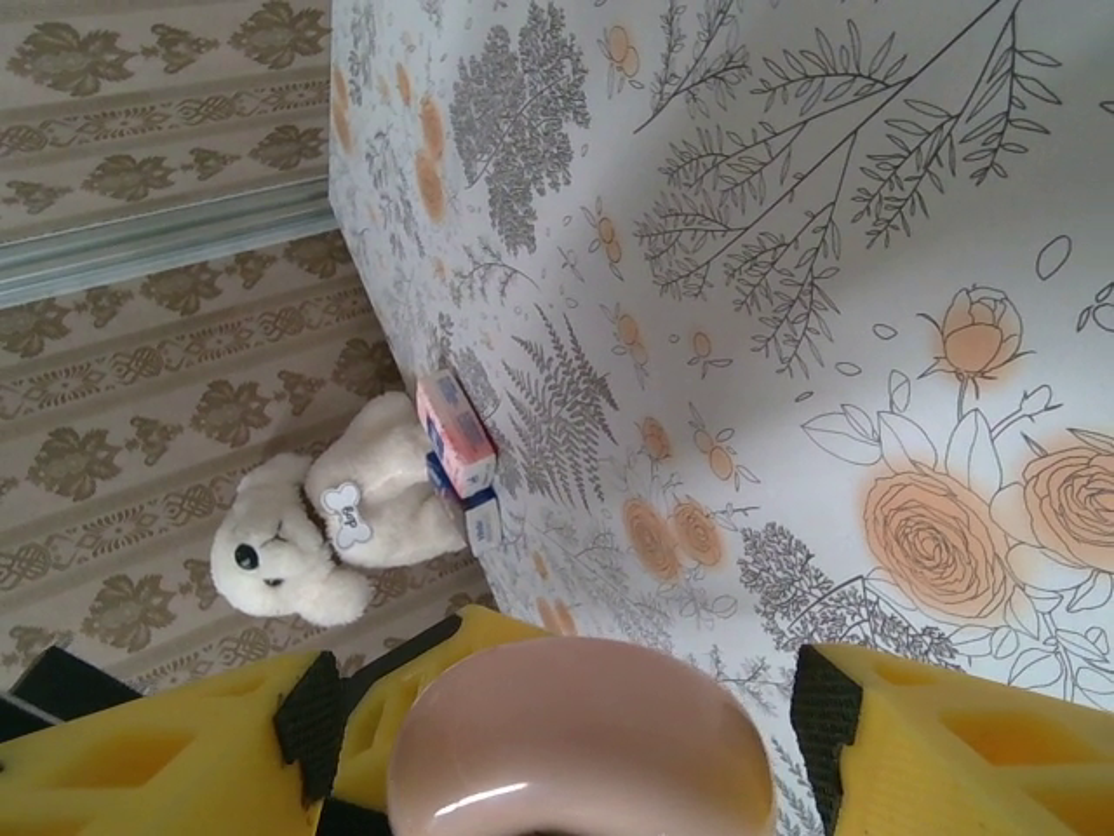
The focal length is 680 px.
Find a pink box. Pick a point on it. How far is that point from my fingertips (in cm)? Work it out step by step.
Where the fingertips would meet: at (570, 676), depth ≈ 9.3 cm
Pink box: at (449, 422), depth ≈ 45.6 cm
Forward = object depth − fingertip depth = 45.6 − 9.3 = 36.3 cm
Right of the fingertips ≈ -7.6 cm
Down from the fingertips ≈ -3.2 cm
Distance = √(forward² + right² + down²) = √(36.3² + (-7.6)² + (-3.2)²) = 37.2 cm
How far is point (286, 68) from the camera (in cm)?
53.7
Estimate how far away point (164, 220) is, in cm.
64.5
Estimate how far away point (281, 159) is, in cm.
64.8
